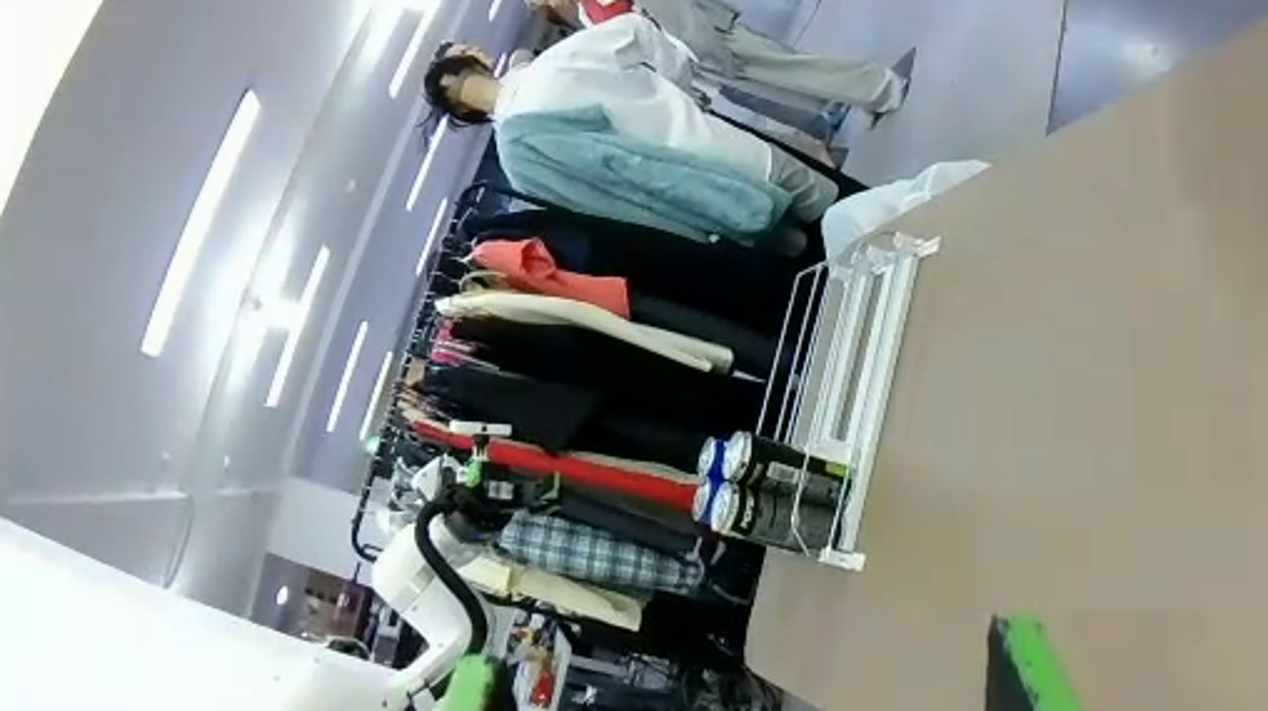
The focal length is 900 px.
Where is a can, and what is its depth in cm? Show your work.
Location: (757, 462)
Opposite edges: (721, 450), (842, 489)
Size in the image = √((842 − 721)² + (489 − 450)²) = 127 px
True size ≈ 13.8 cm
Distance from the camera = focal length × true size ÷ size in the image = 900 × 13.8 ÷ 127 = 97.8 cm
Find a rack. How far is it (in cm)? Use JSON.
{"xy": [847, 315], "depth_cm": 115.0}
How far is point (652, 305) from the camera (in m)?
2.103
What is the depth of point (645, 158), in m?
2.164
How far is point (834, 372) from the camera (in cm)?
112.5
